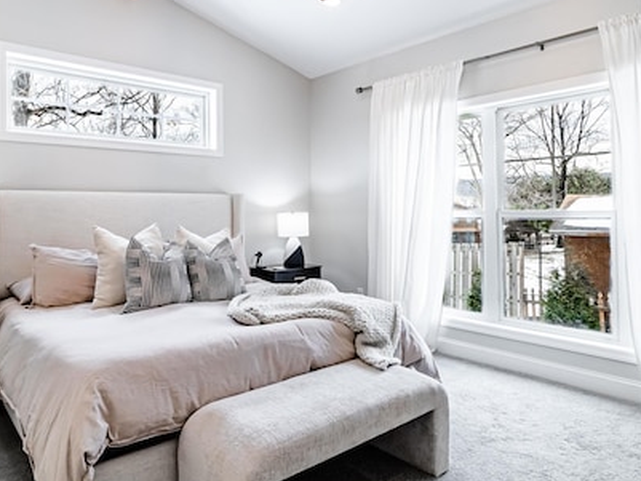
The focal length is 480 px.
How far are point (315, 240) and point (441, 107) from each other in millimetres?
1911

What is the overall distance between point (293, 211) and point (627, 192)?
2836 mm

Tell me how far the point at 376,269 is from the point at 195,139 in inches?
79.8

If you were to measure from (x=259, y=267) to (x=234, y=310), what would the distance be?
82.7 inches

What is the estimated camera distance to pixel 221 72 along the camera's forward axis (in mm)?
4302

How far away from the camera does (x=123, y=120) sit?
3821 millimetres

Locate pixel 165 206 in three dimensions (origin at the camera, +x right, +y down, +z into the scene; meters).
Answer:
(-1.27, -0.27, 3.79)

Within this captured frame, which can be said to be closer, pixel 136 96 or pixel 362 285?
pixel 136 96

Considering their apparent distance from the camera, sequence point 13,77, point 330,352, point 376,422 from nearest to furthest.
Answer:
1. point 376,422
2. point 330,352
3. point 13,77

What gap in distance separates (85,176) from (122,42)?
3.72 feet

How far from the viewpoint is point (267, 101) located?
468 centimetres

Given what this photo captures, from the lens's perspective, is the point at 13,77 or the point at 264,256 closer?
the point at 13,77

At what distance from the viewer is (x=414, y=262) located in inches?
161

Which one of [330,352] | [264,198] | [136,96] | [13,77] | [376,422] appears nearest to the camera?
[376,422]

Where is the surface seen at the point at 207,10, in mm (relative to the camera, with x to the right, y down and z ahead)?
(-1006, -2030, 4047)

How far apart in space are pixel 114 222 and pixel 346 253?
7.38 feet

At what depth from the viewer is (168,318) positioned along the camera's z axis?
243cm

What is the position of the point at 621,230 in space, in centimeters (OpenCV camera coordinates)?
(184, -7, 317)

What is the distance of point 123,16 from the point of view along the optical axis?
143 inches

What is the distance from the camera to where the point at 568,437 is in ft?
8.84

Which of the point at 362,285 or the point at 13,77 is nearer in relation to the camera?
the point at 13,77

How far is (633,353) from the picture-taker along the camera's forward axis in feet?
10.5

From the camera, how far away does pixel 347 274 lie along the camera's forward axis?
15.8 feet
